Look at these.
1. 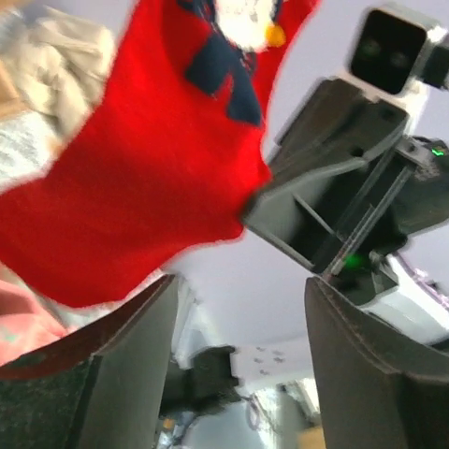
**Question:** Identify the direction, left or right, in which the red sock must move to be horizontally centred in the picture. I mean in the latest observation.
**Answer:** right

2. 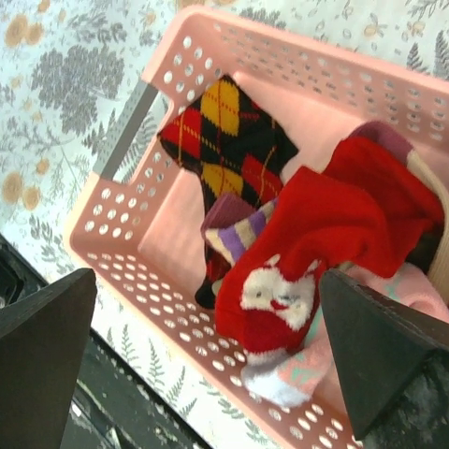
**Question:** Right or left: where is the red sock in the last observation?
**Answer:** right

